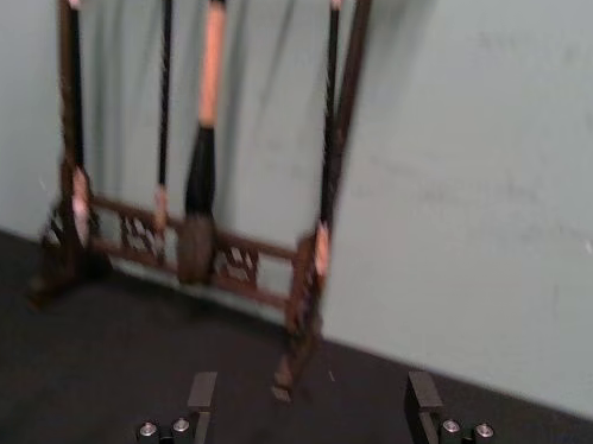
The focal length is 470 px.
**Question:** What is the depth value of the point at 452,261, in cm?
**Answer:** 39.1 centimetres.

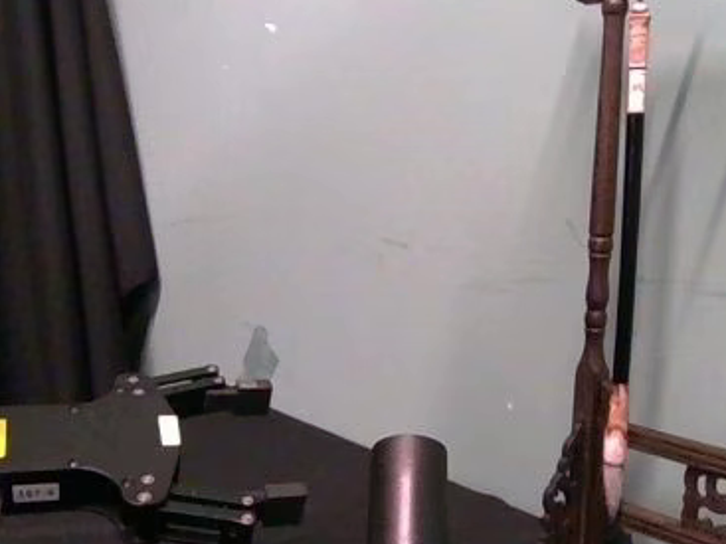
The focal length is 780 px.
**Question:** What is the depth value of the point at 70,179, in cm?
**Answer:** 91.2 centimetres.

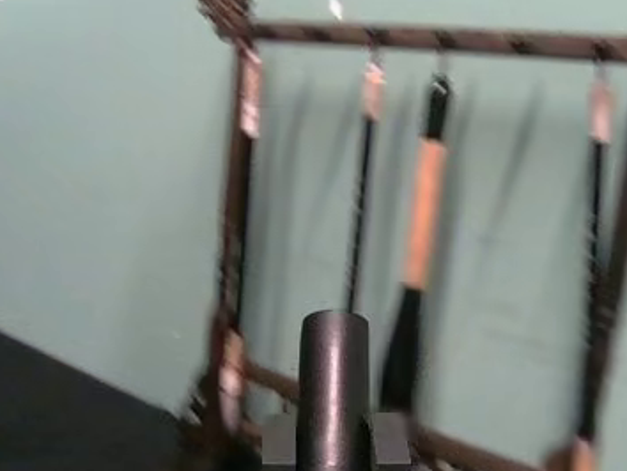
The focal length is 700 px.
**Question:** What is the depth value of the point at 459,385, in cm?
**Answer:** 46.3 centimetres.

